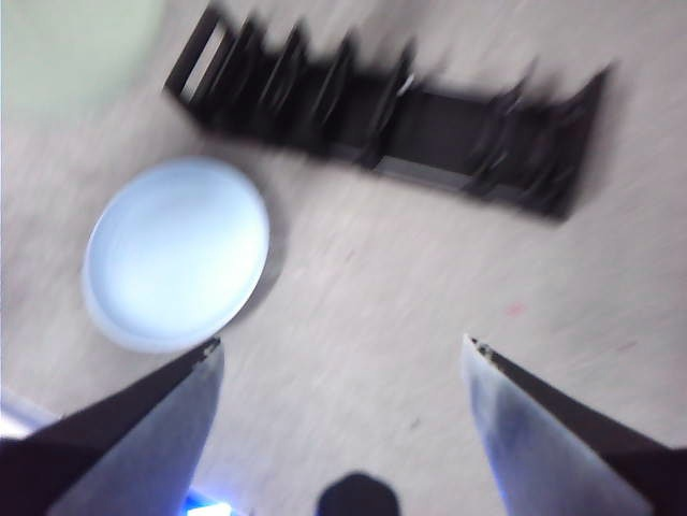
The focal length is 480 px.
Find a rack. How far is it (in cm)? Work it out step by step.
Position in the image: (398, 118)
Endpoints: (187, 44), (588, 145)
Apparent size = √((588 - 187)² + (145 - 44)²) = 414 px
Actual size ≈ 40.2 cm
Depth = focal length · actual size / apparent size = 480 · 40.2 / 414 = 46.6 cm
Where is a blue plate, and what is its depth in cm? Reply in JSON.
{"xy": [177, 252], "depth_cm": 51.1}
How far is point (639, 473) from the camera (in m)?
0.057
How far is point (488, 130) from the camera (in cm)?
47.1
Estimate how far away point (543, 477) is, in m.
0.076
